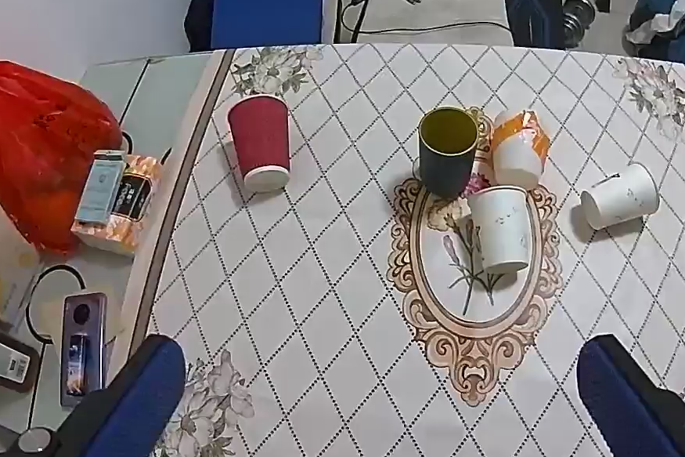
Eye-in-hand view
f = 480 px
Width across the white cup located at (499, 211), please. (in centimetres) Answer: 6.7 cm
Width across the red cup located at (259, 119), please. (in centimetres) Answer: 7.4 cm
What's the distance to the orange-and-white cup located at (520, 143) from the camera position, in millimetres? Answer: 593 mm
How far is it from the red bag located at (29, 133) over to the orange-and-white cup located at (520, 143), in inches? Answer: 26.7 in
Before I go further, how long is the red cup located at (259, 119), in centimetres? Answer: 13.3 cm
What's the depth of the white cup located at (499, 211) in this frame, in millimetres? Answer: 549 mm
